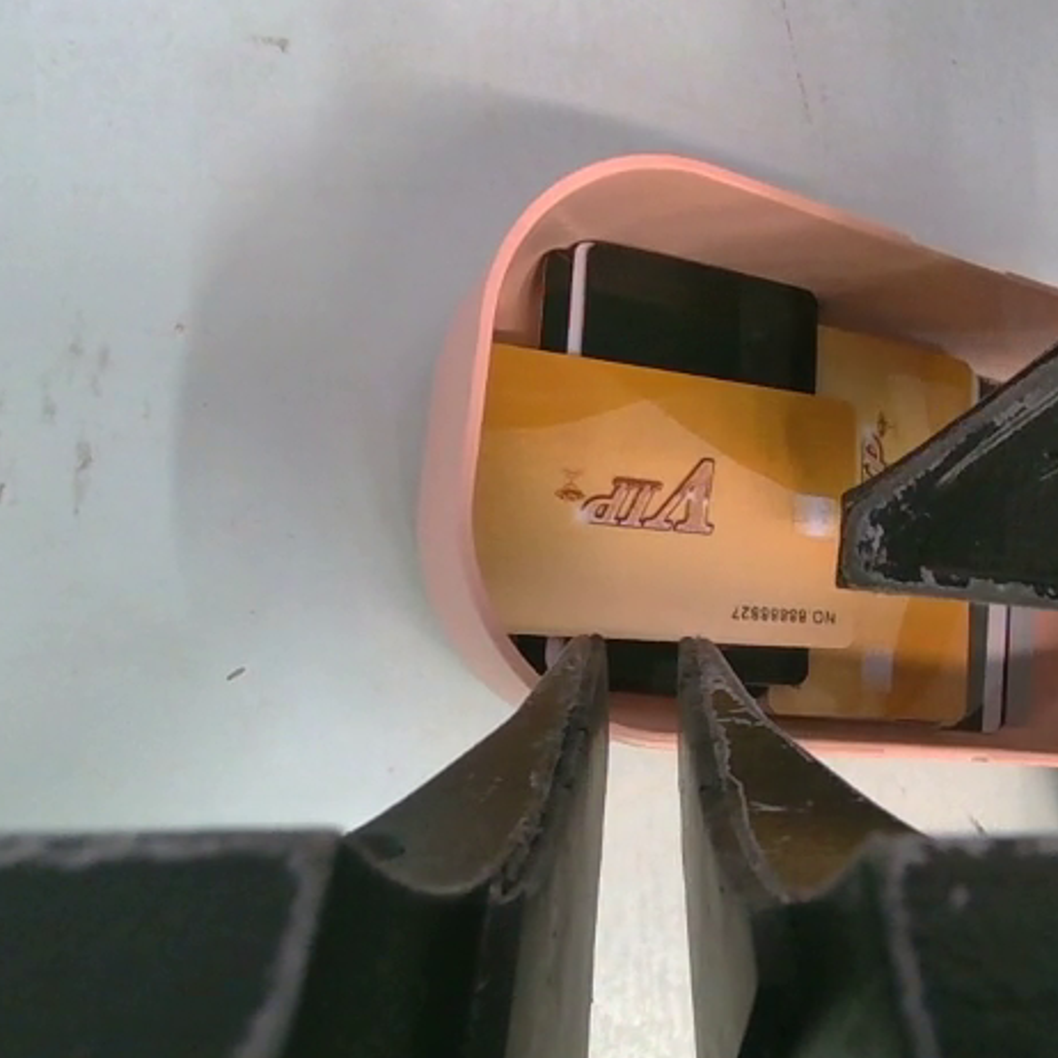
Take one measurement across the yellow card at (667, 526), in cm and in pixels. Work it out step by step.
Actual span ~ 5.3 cm
Edges: (658, 640), (680, 375)
Apparent span = sqrt((680 - 658)**2 + (640 - 375)**2) = 266 px
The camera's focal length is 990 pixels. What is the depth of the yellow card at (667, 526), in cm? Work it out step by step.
Depth = focal length * actual span / apparent span = 990 * 5.3 / 266 = 19.7 cm
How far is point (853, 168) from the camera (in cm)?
24.4
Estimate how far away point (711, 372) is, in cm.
20.5
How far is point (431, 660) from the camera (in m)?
0.187
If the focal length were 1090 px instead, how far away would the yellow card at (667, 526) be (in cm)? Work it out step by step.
Depth = focal length * actual span / apparent span = 1090 * 5.3 / 266 = 21.7 cm
